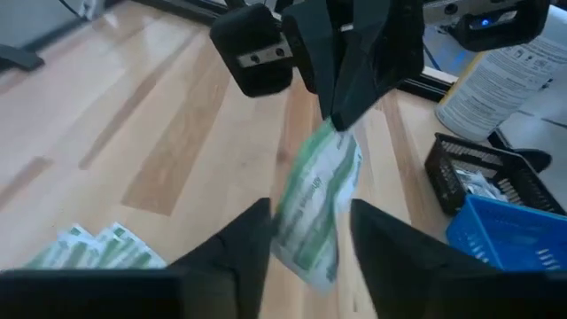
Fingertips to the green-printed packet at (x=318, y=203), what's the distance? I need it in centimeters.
0.4 centimeters
